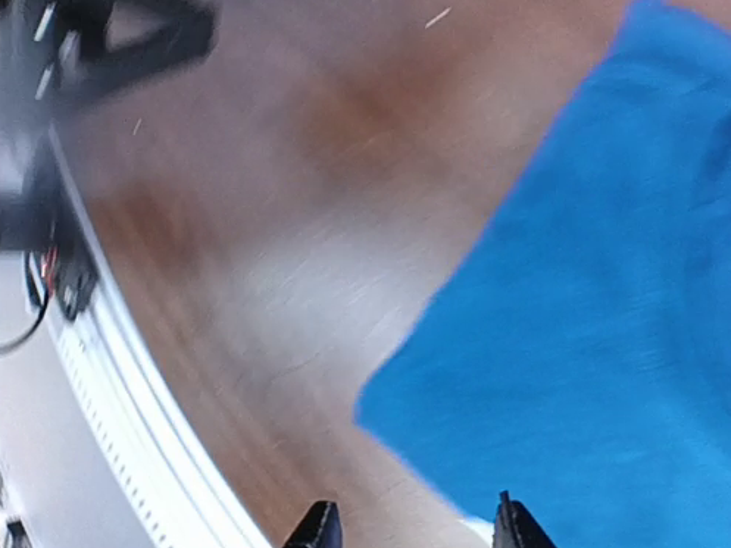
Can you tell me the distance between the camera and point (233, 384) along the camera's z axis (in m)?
0.29

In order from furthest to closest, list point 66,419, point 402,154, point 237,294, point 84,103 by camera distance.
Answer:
point 66,419
point 237,294
point 402,154
point 84,103

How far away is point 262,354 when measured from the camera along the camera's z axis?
0.28 metres

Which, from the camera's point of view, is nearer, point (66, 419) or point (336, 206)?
point (336, 206)

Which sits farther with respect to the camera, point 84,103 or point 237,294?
point 237,294

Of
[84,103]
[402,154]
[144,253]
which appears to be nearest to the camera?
[84,103]

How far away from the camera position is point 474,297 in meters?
0.18

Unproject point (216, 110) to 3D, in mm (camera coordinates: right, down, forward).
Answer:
(-96, -102, 297)

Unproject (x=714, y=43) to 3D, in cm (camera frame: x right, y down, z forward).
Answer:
(12.3, -8.3, 13.4)

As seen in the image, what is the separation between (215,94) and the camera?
0.30 metres

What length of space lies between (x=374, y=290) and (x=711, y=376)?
5.99 inches

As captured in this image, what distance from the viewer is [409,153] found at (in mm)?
226

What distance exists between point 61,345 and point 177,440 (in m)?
0.19

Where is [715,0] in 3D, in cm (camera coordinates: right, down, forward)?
(14.3, -11.4, 14.9)

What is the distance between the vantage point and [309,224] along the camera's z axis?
0.843ft

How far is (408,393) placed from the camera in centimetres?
19.4

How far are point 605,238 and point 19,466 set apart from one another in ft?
2.32

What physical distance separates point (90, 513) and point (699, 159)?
0.55 metres

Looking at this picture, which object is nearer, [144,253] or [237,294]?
[237,294]

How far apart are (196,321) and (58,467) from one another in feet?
1.05

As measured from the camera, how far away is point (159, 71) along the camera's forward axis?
0.532ft

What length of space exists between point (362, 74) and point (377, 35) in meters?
0.02

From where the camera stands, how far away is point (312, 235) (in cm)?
25.6
